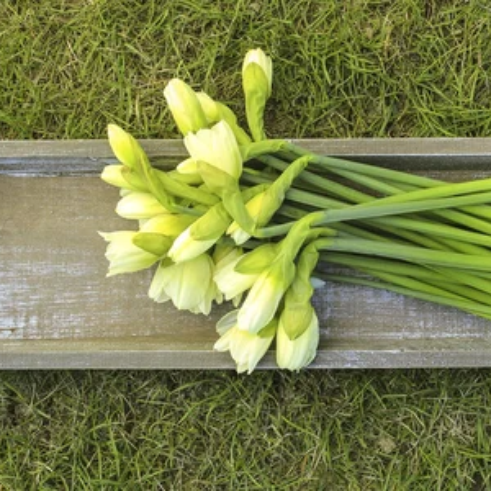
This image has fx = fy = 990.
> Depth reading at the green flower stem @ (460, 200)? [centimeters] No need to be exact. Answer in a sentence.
It's 65 centimeters away.
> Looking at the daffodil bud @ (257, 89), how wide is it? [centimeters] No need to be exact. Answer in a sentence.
My estimate is 2 centimeters.
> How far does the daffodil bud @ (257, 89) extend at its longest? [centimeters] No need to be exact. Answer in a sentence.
It's about 6 centimeters long.
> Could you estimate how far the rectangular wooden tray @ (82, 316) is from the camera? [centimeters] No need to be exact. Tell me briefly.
73 centimeters.
